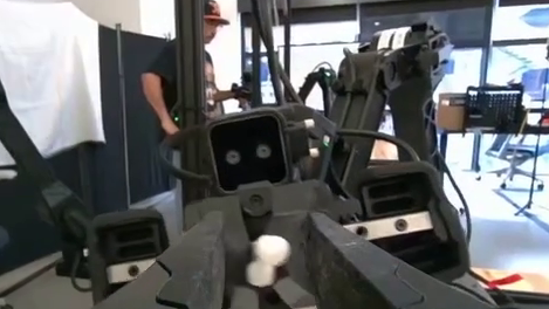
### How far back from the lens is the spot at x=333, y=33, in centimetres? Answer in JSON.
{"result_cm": 442.2}

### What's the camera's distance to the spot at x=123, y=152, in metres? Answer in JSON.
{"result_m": 3.262}

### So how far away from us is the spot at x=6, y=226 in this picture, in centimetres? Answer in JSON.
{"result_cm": 228.8}

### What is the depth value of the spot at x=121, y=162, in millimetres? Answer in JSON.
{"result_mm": 3252}

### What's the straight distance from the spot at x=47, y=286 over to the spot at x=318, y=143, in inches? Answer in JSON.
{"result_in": 102.6}

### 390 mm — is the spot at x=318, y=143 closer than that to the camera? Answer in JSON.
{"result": true}

